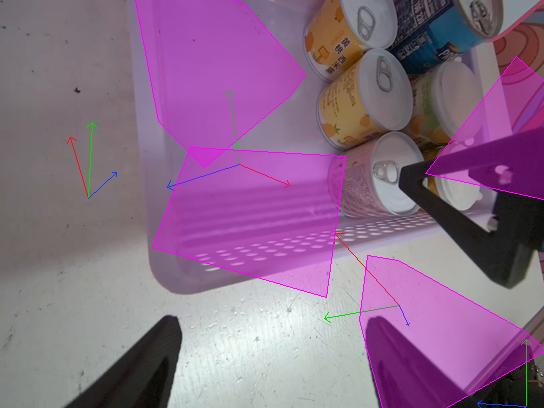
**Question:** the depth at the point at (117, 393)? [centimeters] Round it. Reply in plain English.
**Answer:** Somewhere near 6 cm.

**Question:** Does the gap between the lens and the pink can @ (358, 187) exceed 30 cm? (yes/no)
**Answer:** no

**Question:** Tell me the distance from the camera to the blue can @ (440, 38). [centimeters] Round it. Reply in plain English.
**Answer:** Depth: 21 cm.

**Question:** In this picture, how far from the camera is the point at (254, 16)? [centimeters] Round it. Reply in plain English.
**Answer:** Approximately 23 cm.

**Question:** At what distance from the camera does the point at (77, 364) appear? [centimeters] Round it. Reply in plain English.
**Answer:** The point at (77, 364) sits about 16 cm away.

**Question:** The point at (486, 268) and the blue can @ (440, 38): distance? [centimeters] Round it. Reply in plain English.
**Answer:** Roughly 21 cm in a straight line.

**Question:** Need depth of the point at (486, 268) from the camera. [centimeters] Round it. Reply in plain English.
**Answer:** About 12 cm from the camera.

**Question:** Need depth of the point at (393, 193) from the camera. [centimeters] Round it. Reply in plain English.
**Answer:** Around 21 cm.

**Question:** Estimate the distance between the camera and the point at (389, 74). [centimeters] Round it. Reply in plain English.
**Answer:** 22 cm.

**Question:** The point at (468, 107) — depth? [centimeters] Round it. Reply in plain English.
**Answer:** About 23 cm from the camera.

